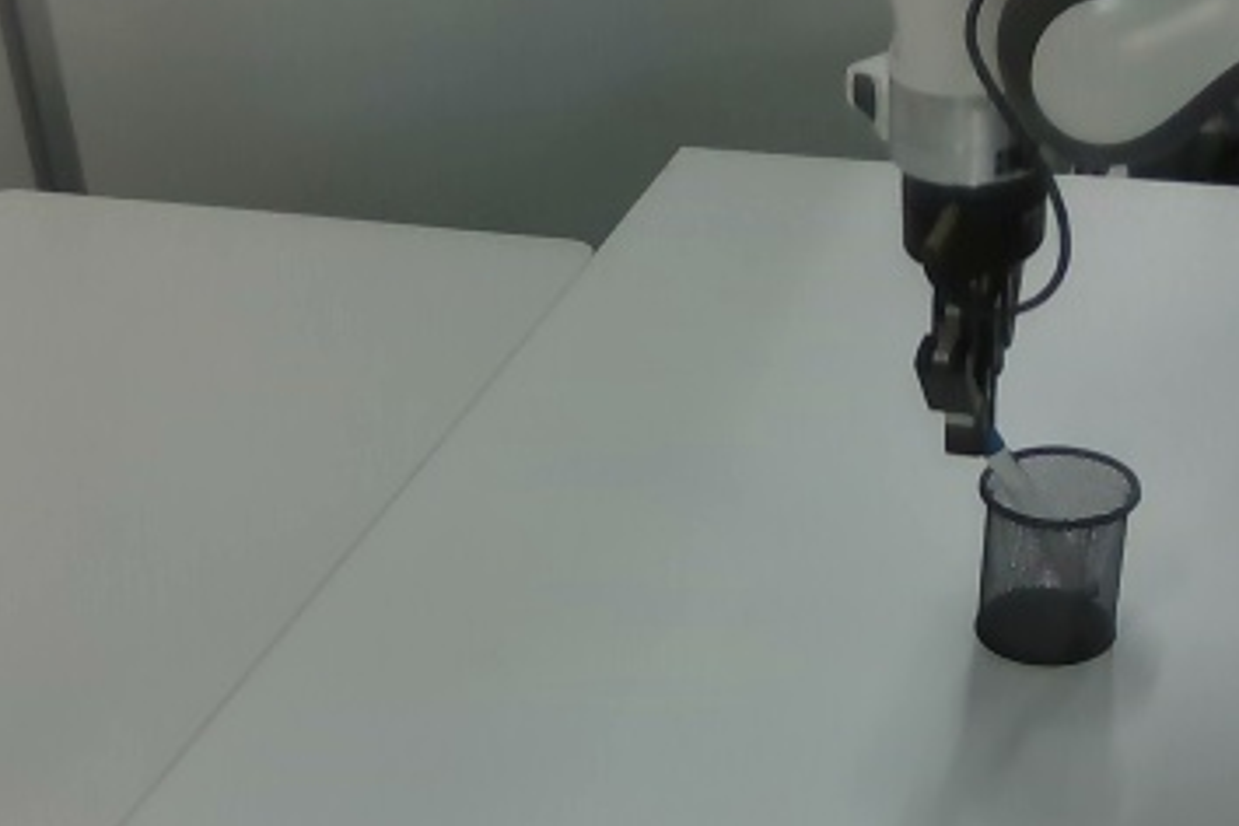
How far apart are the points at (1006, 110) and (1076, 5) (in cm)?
13.4
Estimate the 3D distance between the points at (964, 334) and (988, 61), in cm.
15.3
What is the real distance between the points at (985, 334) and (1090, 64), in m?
0.245
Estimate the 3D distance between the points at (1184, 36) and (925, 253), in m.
0.232
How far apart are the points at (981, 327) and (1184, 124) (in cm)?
22.2
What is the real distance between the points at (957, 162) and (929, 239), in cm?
5.3
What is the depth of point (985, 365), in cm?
116.0
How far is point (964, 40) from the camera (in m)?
1.024
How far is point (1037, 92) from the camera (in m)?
0.936
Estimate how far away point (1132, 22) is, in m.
0.902
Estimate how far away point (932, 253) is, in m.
1.111
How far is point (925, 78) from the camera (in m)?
1.044
